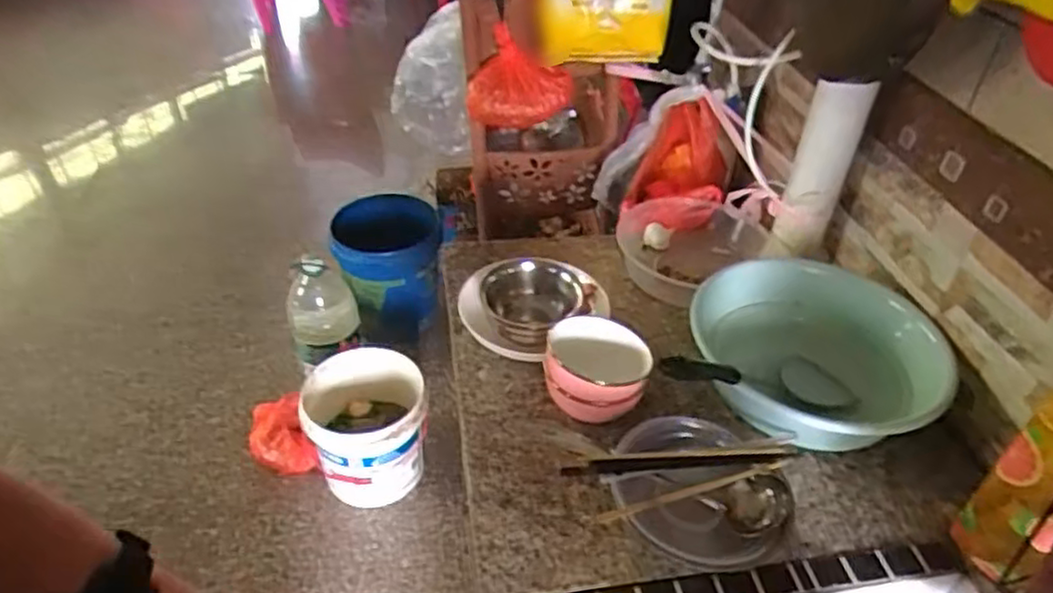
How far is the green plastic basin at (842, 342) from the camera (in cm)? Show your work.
Edges: (690, 307), (950, 407)
True span: about 34.9 cm
Span in pixels = sqrt((950 - 690)^2 + (407 - 307)^2) = 279 px
Focal length: about 700 px
Depth = focal length * true span / span in pixels = 700 * 34.9 / 279 = 87.6 cm
